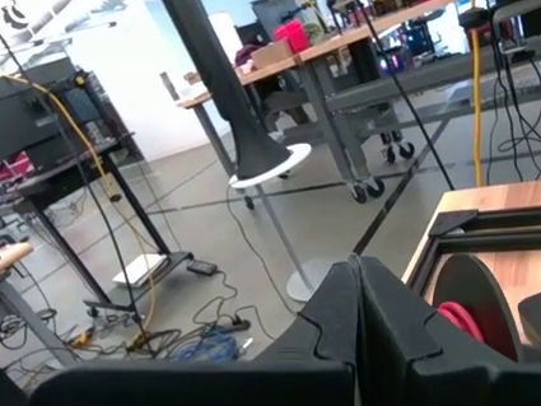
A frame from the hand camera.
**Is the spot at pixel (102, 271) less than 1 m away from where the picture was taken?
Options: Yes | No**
No

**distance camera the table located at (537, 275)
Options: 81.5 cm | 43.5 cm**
43.5 cm

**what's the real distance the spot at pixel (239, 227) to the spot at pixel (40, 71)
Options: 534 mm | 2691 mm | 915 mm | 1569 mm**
1569 mm

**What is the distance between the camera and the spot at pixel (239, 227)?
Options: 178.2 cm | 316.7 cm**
316.7 cm

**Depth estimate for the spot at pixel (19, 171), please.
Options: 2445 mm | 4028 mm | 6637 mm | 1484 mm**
2445 mm

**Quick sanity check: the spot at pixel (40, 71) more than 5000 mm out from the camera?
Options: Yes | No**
No

